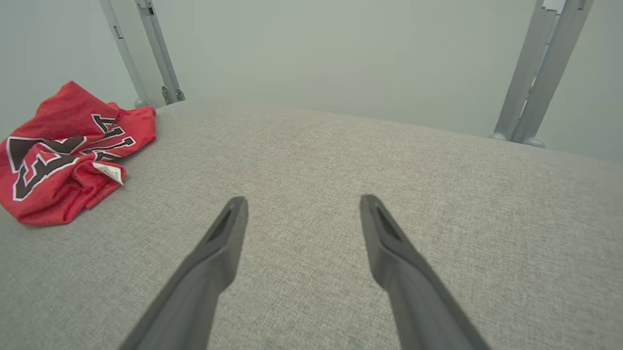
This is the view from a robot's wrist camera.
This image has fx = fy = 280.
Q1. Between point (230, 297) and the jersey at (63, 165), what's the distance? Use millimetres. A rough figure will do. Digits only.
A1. 222

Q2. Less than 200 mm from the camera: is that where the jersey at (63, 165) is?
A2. No.

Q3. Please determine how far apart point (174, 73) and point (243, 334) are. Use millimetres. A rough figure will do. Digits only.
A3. 1011

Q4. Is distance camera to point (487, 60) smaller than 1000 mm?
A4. Yes.

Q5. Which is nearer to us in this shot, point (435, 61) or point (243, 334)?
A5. point (243, 334)

